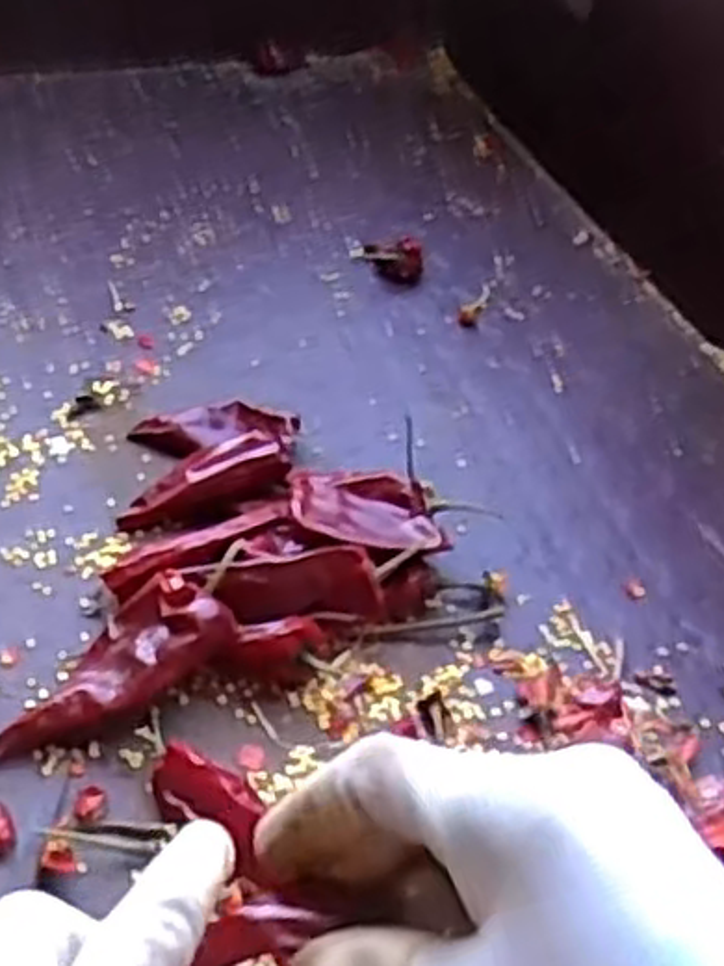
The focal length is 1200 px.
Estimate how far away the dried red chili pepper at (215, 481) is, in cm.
54.0
